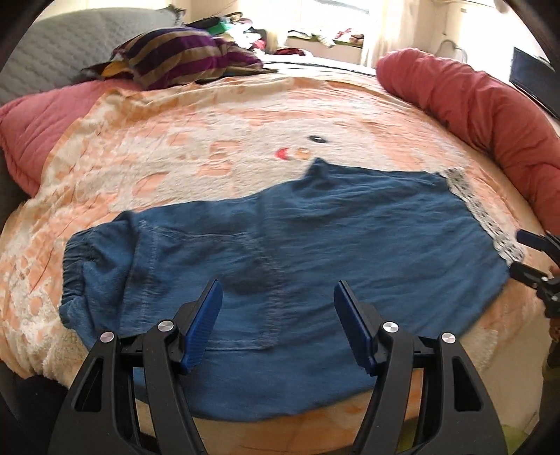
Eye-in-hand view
Answer this for the image: the point located at x=244, y=276 closer to the camera than the orange-and-white blanket located at x=174, y=157? Write 1 for yes and 0 for no. 1
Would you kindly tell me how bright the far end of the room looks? Bright, with light near the window
how far away is the point located at x=244, y=276 from the orange-and-white blanket located at x=174, y=157
In millimetres, please. Leave out the unit. 244
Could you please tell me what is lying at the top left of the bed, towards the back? It is a bundled purple cloth with yellowish stripes.
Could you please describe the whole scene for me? A dark blue garment is spread out on a bed with a patterned orange and cream cover. Reddish pillows or bolsters lie on both sides, and a striped purple cloth is bundled towards the back. Black gripper fingers reach in from the bottom and right edges.
From the camera, how far is the surface at x=261, y=230? In millimetres, please. Leave out the unit. 183
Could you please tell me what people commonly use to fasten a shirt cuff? A button or a cufflink
